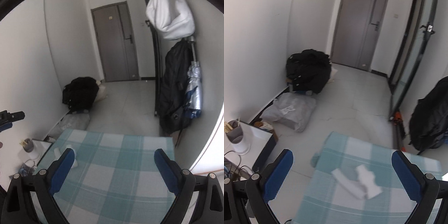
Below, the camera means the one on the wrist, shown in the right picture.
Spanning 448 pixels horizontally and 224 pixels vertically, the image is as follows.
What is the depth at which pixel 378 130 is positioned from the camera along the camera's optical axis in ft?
3.33

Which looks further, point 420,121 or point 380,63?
point 380,63

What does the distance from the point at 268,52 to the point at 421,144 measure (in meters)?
1.20

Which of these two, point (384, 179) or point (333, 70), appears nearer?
point (384, 179)

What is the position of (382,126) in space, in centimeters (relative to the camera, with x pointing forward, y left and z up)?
(105.6, -43.7, -13.5)

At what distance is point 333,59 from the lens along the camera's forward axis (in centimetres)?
232.5

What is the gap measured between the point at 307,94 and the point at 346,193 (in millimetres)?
1122

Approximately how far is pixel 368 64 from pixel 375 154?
223.4cm

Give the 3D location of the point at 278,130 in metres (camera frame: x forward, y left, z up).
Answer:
(0.837, 0.444, -0.136)

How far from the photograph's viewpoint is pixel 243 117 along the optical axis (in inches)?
26.61

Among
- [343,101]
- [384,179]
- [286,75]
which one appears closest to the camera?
[384,179]

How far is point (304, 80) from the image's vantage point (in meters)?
0.94

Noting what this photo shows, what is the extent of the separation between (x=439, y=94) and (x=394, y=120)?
67.4 centimetres

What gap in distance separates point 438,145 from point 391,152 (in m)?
0.39

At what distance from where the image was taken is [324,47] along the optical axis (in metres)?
2.03

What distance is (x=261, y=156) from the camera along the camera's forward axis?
1.553 ft

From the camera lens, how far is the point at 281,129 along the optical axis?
0.85m

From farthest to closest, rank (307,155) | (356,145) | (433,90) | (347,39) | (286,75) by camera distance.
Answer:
(347,39)
(286,75)
(307,155)
(433,90)
(356,145)

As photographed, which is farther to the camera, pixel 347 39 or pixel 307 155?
pixel 347 39

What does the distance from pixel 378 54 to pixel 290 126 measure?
2.04 meters

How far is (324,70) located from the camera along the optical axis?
3.422 feet

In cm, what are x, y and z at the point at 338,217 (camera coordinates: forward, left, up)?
(18.0, -0.2, -22.2)

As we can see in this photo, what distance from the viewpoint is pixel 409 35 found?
1322mm
